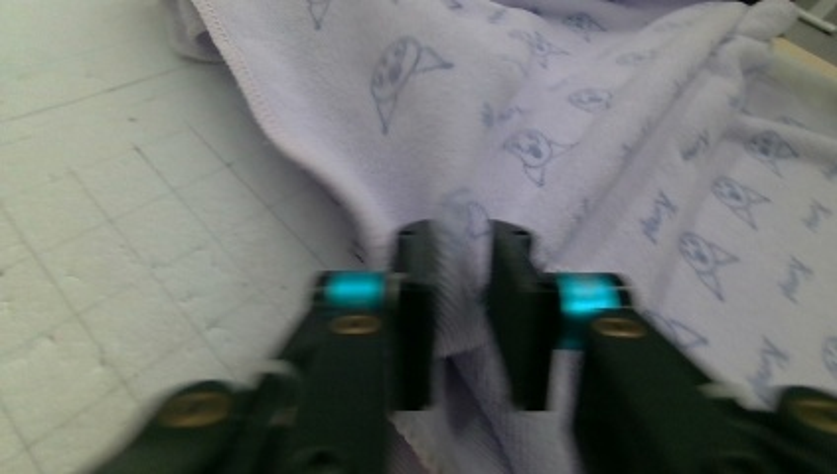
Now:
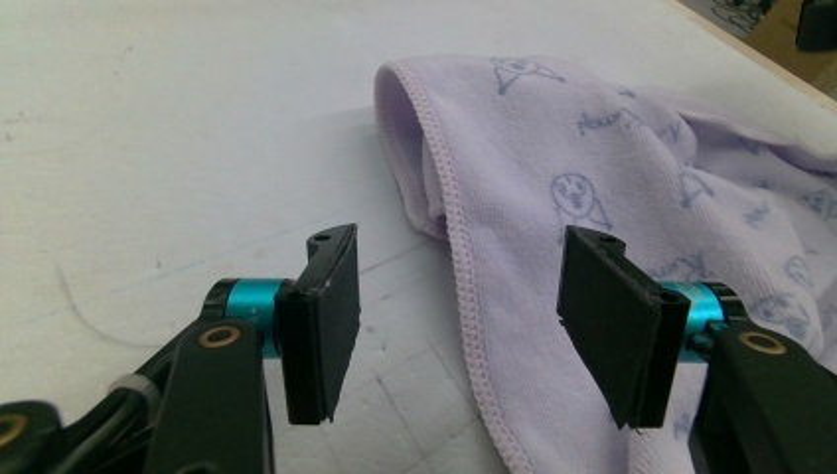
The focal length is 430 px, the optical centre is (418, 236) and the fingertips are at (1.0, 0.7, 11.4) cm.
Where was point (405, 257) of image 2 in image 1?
[169, 74]
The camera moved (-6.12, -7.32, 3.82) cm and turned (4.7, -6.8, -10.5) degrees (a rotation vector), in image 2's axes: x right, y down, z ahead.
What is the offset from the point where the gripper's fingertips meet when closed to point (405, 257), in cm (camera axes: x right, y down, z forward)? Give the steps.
Same point in image 1: (169, 74)
Lens distortion: small
Corrected for the turn = (169, 74) rotated by (-4.7, 6.8, 10.5) degrees = (266, 86)
Shift in y = 86 − 257 = -171 px
Pixels from centre = 86 − 236 = -150 px
Depth = (focal length × move down − pixels from centre × move ahead) / shift = (430 × (-7.32) − (-150) × 3.82) / (-171) = (-3147.6 − (-573)) / (-171) = -2574.6 / (-171) = 15.1 cm
Right of the camera = (x − centre x) × depth / focal length = (405 − 418) × 15.1 / 430 = -0.5 cm
Down from the camera = (y − centre y) × depth / focal length = (257 − 236) × 15.1 / 430 = 0.7 cm
Offset = (right, down, depth) − fingertips = (-0.5, 0.7, 15.1) − (1.0, 0.7, 11.4) = (-1.5, 0.0, 3.7) cm
Between the fingers? no
